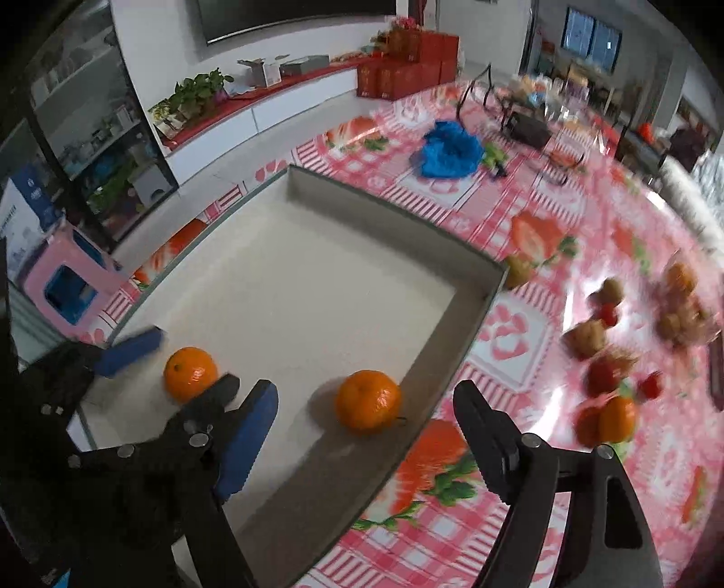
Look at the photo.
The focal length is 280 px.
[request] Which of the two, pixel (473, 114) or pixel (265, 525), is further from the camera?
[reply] pixel (473, 114)
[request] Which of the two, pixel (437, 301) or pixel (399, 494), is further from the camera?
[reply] pixel (437, 301)
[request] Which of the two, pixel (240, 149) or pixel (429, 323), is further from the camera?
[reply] pixel (240, 149)
